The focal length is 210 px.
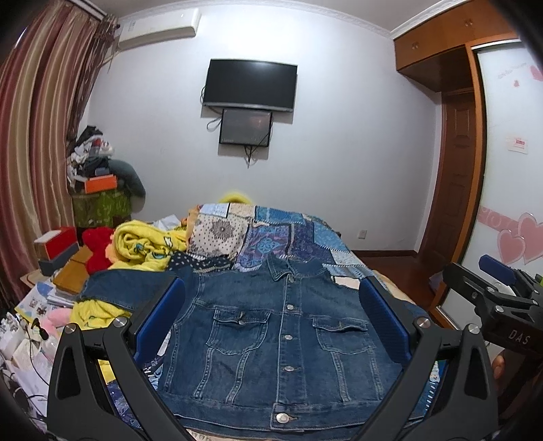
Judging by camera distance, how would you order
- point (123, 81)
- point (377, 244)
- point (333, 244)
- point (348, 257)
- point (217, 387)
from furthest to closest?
point (377, 244) → point (123, 81) → point (333, 244) → point (348, 257) → point (217, 387)

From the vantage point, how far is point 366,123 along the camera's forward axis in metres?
1.610

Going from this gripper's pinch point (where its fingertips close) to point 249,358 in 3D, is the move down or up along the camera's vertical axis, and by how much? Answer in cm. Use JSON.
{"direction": "down", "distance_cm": 20.5}

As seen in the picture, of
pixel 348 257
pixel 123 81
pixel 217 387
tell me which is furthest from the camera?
pixel 123 81

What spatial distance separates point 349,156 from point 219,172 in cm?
112.8

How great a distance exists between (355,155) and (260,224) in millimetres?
1247

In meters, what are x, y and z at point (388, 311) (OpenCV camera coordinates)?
(0.053, 0.043, 0.079)

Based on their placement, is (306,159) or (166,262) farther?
(306,159)

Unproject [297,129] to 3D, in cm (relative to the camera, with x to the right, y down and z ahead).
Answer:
(20.2, -73.7, 158.9)

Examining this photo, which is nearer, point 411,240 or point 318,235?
point 318,235

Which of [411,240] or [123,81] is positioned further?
[411,240]

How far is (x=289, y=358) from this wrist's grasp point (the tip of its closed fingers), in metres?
0.265

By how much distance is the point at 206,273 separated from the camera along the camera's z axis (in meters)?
0.560

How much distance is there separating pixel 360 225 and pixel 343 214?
0.231 m

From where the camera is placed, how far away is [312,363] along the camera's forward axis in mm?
282

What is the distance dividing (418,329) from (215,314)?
1.476ft

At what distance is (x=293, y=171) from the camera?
5.581 feet

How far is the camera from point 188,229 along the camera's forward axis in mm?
775

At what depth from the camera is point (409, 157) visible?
5.709 feet

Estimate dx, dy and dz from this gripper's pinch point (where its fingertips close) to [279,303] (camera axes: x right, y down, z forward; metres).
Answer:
(0.015, 0.170, 0.350)

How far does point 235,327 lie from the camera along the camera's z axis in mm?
397

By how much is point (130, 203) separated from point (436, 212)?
10.067ft

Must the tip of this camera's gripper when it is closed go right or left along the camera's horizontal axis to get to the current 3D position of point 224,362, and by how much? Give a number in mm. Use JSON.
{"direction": "left", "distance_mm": 82}

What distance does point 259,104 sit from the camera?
56.75 inches

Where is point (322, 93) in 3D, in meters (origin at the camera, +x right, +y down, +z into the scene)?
(0.417, -1.066, 1.504)

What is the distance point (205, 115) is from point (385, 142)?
162.4 centimetres

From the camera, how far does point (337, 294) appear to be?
1.739 ft
